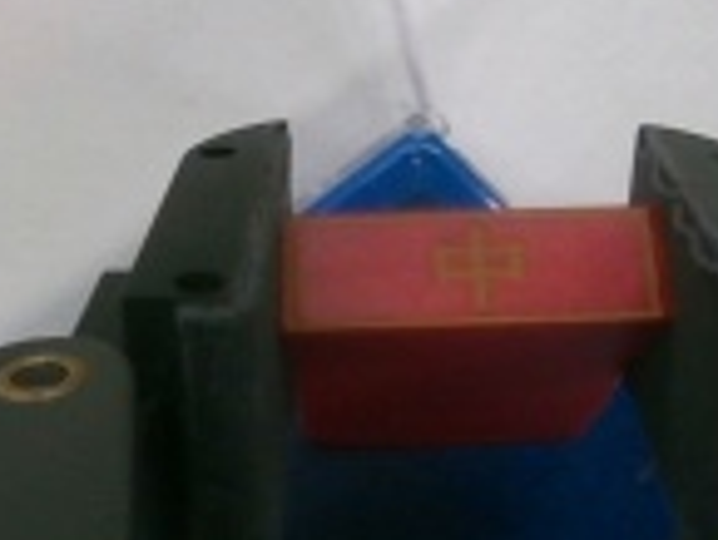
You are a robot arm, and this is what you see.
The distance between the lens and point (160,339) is 0.082m.
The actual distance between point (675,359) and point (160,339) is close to 0.047m.
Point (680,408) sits 0.097m from the camera.
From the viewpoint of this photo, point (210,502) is 0.084m away.
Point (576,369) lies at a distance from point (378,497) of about 0.048m.
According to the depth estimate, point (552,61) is 0.197m from the camera.
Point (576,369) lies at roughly 0.109m from the camera.
